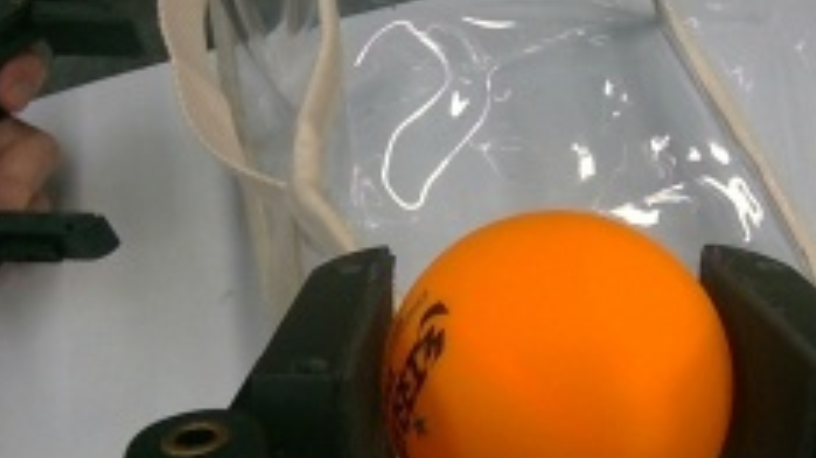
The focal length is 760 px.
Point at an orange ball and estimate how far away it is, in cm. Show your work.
Location: (558, 354)
Edge pixels: (386, 384), (730, 384)
Span in pixels = 730 − 386 = 344 px
True span ≈ 4.1 cm
Depth = focal length × true span ÷ span in pixels = 760 × 4.1 ÷ 344 = 9.1 cm
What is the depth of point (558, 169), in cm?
38.0
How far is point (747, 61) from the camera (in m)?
0.393
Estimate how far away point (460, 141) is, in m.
0.390
